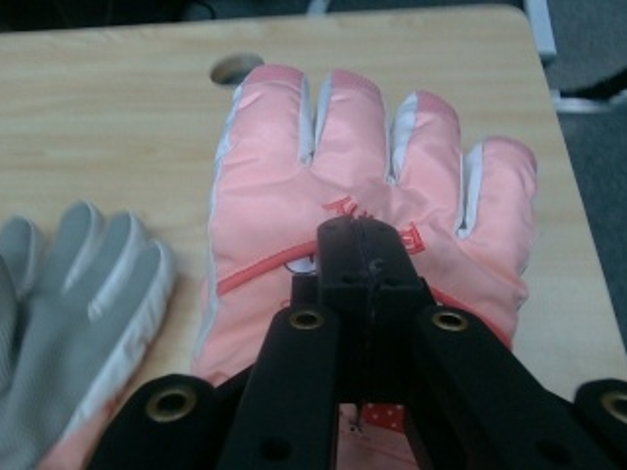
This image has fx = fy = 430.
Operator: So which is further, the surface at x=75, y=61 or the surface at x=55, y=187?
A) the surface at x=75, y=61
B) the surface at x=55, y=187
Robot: A
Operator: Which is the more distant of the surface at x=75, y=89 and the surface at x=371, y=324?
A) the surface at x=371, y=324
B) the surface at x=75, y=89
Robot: B
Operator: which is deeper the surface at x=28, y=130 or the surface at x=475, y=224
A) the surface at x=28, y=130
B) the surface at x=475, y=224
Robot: A
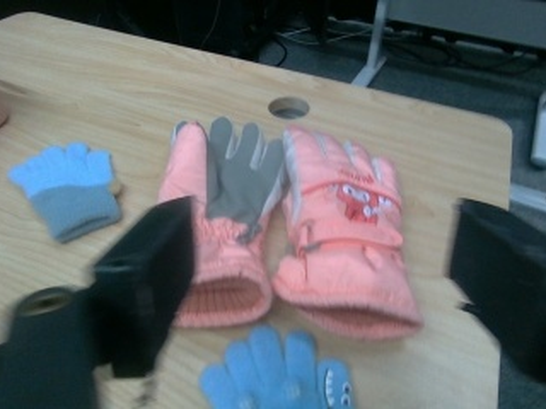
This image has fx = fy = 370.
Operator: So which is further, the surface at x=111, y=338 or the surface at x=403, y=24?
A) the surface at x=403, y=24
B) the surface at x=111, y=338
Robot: A
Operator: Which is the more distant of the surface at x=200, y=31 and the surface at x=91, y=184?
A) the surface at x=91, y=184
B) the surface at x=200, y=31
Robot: B
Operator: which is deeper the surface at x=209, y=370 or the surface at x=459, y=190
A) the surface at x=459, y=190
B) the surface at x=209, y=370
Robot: A
